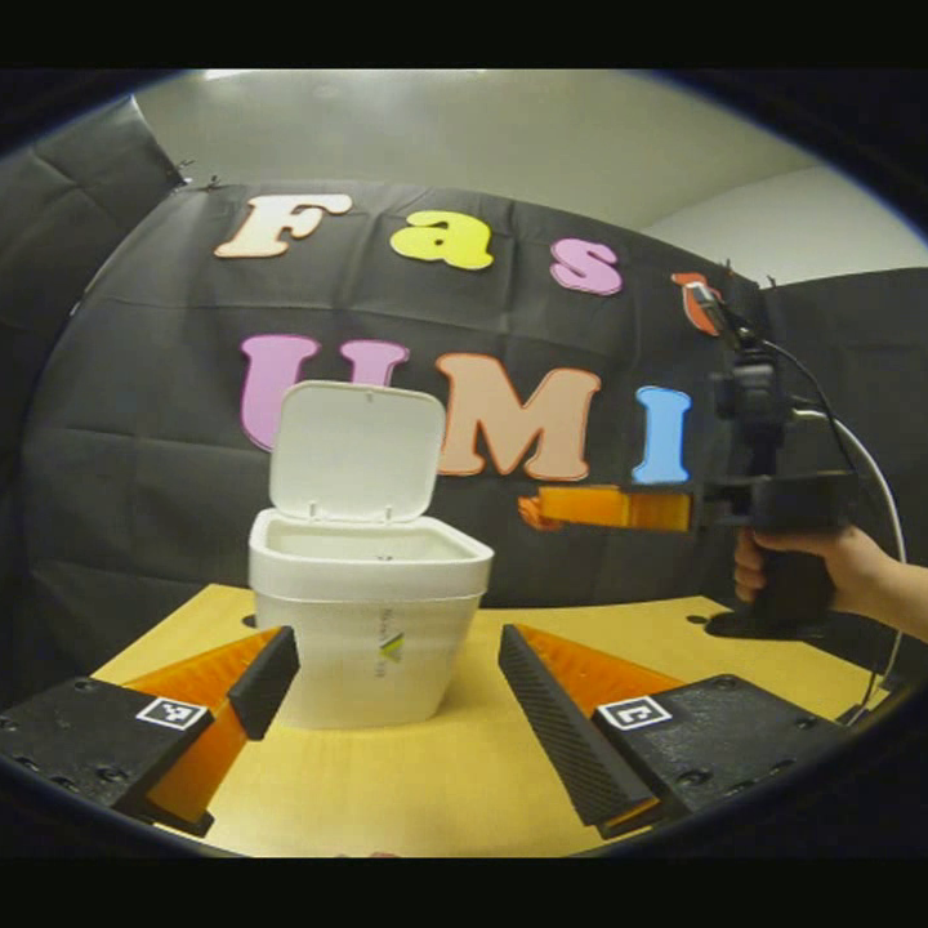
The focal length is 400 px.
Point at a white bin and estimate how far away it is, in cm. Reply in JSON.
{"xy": [366, 630], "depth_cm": 32.1}
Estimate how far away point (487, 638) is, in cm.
64.6
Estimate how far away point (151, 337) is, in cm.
71.0
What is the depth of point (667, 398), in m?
0.784
